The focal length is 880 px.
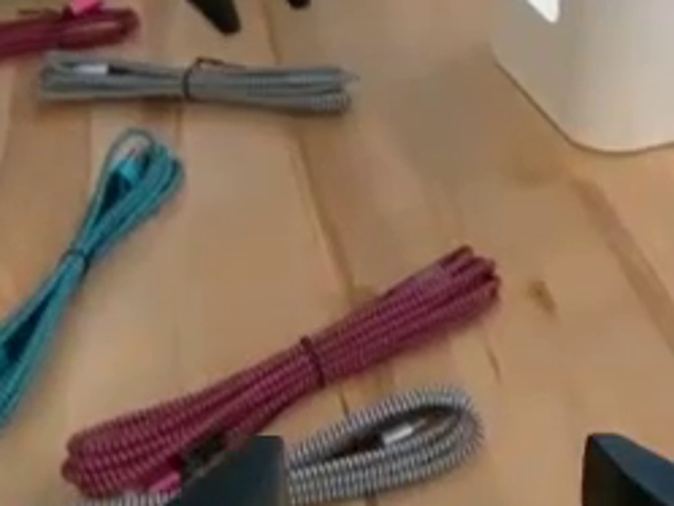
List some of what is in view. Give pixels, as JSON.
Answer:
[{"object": "grey cable", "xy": [331, 477]}]

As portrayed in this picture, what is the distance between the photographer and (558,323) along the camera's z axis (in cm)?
32.0

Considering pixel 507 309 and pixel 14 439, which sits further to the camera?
pixel 507 309

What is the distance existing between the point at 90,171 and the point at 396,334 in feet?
0.593

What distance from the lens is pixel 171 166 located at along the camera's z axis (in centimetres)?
39.8

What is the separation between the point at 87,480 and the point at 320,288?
0.384 ft

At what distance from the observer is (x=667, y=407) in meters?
0.286

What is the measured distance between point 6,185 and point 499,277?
225 mm

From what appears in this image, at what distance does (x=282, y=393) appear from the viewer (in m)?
0.292

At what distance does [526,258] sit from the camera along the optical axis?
34.9 centimetres

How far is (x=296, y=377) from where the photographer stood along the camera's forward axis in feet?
0.967

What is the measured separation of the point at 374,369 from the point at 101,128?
211mm

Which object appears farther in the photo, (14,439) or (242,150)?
(242,150)

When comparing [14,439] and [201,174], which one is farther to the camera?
[201,174]

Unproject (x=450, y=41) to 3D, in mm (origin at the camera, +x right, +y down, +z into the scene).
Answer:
(63, -114, 492)

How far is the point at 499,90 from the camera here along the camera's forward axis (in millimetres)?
449

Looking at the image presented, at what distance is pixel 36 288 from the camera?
1.149ft

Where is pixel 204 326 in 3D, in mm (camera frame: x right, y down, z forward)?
(-49, 28, 328)
